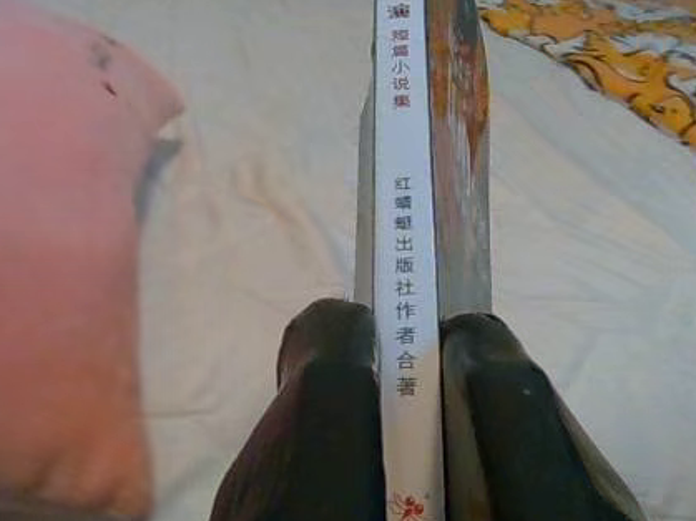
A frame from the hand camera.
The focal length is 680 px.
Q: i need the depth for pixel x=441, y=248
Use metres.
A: about 0.104 m
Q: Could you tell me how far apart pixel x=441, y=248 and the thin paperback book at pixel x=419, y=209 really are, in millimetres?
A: about 7 mm
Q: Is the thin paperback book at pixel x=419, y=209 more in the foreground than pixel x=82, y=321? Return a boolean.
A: true
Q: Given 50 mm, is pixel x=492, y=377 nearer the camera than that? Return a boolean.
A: false
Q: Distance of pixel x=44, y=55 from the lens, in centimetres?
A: about 38.2 cm
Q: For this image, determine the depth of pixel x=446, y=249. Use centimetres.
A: about 10.6 cm
